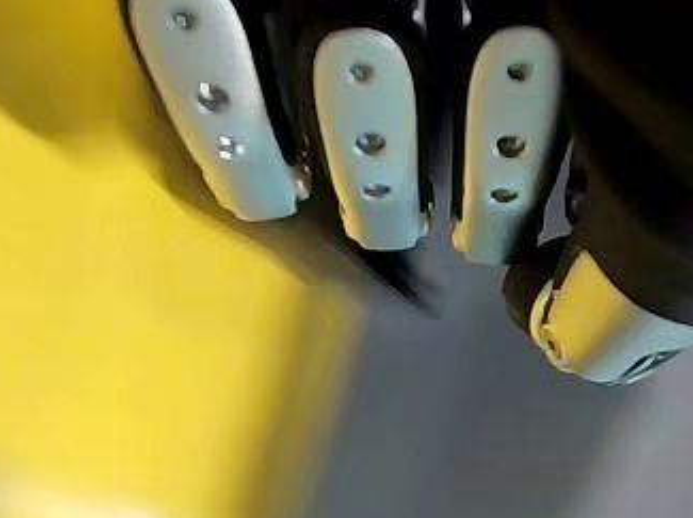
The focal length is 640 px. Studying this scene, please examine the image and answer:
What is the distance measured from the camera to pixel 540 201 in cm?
10.0

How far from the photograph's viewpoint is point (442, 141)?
0.346ft

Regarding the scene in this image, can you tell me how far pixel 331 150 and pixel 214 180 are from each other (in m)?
0.022

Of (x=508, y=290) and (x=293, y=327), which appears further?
(x=293, y=327)

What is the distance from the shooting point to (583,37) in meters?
0.067

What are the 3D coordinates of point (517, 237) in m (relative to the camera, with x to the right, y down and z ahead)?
(0.029, -0.004, 0.109)

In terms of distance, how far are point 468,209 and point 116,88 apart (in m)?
0.097

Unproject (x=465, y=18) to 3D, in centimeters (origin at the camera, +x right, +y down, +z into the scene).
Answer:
(1.5, -3.0, 8.3)

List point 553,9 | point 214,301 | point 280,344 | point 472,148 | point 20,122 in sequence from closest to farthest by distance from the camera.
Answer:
point 553,9, point 472,148, point 20,122, point 214,301, point 280,344

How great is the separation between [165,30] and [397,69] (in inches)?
1.13

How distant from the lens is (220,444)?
11.27 inches

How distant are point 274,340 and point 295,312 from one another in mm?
23

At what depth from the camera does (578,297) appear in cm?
8.8

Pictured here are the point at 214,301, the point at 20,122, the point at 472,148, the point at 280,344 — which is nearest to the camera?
the point at 472,148

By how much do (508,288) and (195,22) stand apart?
0.066 meters

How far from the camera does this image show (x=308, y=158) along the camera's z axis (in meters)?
0.114

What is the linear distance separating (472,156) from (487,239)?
0.020 meters

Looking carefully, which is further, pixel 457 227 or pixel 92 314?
pixel 92 314

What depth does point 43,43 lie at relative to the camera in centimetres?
14.5

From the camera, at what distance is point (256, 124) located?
0.102 meters

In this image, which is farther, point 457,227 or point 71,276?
point 71,276

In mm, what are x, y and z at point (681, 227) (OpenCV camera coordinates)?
(36, -4, 66)

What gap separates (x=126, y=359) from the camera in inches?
7.92
